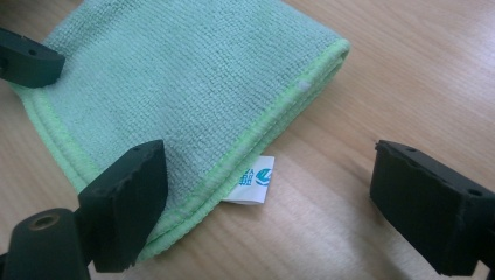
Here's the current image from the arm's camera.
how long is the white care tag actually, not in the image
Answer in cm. Around 2.0 cm.
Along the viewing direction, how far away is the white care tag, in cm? Around 9.5 cm.
